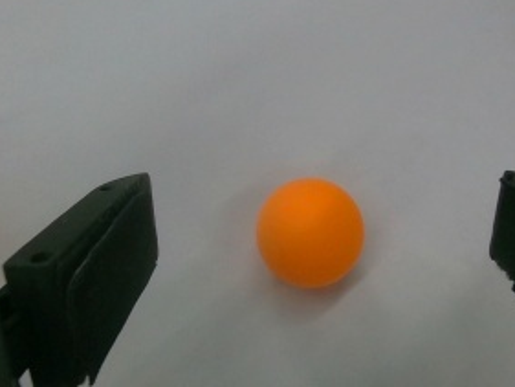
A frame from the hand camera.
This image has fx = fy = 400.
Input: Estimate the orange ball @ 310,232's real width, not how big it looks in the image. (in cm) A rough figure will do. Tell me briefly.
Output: Around 4 cm, I'd say.
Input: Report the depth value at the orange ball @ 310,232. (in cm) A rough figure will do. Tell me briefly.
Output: The orange ball @ 310,232 sits about 13 cm away.
